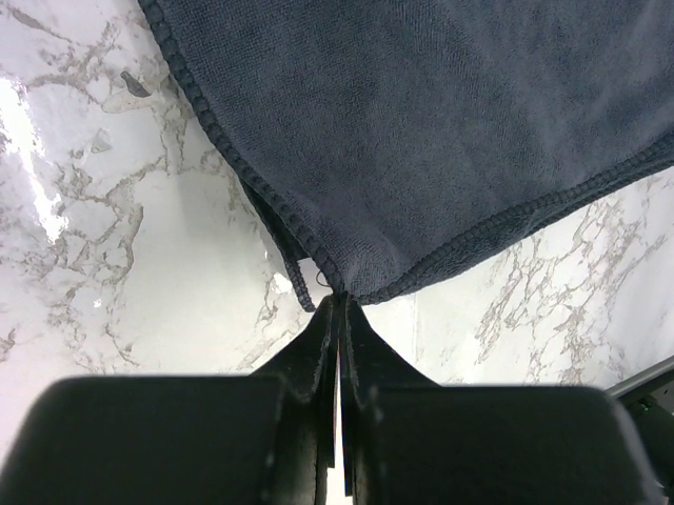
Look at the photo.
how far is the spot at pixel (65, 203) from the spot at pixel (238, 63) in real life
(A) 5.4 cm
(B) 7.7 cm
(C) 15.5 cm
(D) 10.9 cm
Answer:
B
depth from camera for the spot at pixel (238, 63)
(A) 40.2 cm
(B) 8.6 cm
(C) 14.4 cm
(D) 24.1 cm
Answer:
C
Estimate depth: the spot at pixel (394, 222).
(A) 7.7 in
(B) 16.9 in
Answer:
A
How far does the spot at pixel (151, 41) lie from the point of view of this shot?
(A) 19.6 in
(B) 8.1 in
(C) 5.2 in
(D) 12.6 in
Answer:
C
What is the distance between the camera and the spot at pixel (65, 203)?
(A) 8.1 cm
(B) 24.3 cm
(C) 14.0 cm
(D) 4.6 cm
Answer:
C
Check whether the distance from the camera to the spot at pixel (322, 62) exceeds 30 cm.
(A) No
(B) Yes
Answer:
A
